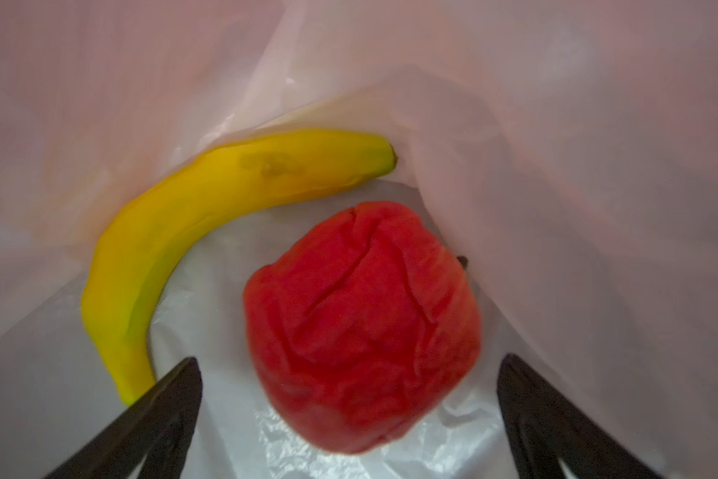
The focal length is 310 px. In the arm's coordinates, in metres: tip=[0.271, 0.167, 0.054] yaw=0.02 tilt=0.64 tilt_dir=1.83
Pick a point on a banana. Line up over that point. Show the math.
Banana: pixel (216, 217)
Spot straight below the gripper: (365, 335)
Gap right in the image: about -0.068 m
Gap up in the image: about 0.050 m
Image right, in the arm's axes = (cos(yaw), sin(yaw)) = (cos(0.02), sin(0.02)) = (1.000, 0.020)
Image up, in the arm's axes = (-sin(yaw), cos(yaw)) = (-0.020, 1.000)
Move = gap right * image right + gap up * image up = -0.068 * (1.000, 0.020) + 0.050 * (-0.020, 1.000) = (-0.069, 0.049) m
Target = tip + move = (0.271, 0.167) + (-0.069, 0.049) = (0.202, 0.216) m
Distance to move = sqrt((-0.069)^2 + 0.049^2) = 0.085 m
Lined up to begin with (within 0.02 m)? 0.085 >= 0.02, so no
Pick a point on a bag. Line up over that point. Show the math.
Bag: pixel (578, 120)
Spot straight below the gripper: (365, 335)
Gap right in the image: about 0.099 m
Gap up in the image: about 0.093 m
Image right, in the arm's axes = (cos(yaw), sin(yaw)) = (cos(0.02), sin(0.02)) = (1.000, 0.020)
Image up, in the arm's axes = (-sin(yaw), cos(yaw)) = (-0.020, 1.000)
Move = gap right * image right + gap up * image up = 0.099 * (1.000, 0.020) + 0.093 * (-0.020, 1.000) = (0.097, 0.095) m
Target = tip + move = (0.271, 0.167) + (0.097, 0.095) = (0.368, 0.262) m
Distance to move = sqrt(0.097^2 + 0.095^2) = 0.136 m
Lined up to begin with (within 0.02 m)? 0.136 >= 0.02, so no
